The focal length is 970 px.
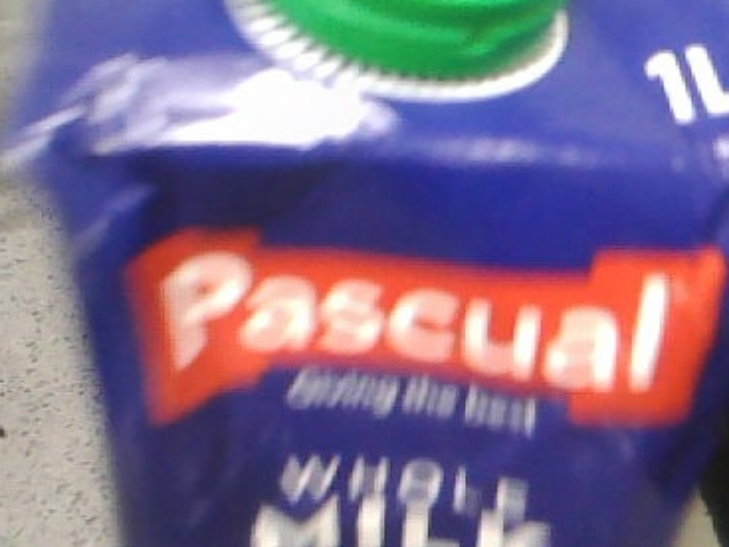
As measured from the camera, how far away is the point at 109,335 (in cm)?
7.3

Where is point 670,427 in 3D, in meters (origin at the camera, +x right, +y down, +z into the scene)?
(0.024, 0.012, 0.078)

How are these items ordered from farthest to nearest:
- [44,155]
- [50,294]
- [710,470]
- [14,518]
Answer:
[50,294], [14,518], [710,470], [44,155]

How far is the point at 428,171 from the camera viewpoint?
65mm

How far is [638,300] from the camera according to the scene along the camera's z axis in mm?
70

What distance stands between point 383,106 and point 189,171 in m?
0.01

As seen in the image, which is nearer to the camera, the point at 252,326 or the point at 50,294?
the point at 252,326

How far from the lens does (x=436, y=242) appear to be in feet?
0.22

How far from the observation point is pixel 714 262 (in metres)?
0.07

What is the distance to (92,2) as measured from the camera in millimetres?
73

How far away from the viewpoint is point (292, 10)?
70 millimetres

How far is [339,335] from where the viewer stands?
0.238 ft

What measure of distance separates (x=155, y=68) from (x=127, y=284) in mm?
16

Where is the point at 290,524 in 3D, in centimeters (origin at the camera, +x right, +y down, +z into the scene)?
(-0.6, 2.1, 8.3)

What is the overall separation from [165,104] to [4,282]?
0.30 m

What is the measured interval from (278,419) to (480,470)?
0.02 m

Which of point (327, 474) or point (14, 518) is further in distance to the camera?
point (14, 518)

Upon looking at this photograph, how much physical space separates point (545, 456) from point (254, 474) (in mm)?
23

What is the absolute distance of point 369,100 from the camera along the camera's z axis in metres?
0.07

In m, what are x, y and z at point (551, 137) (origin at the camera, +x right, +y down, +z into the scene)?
(0.013, -0.009, 0.065)

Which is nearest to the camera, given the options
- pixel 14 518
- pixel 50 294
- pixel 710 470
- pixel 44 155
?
pixel 44 155

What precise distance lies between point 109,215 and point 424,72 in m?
0.02

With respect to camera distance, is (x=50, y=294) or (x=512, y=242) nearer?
(x=512, y=242)
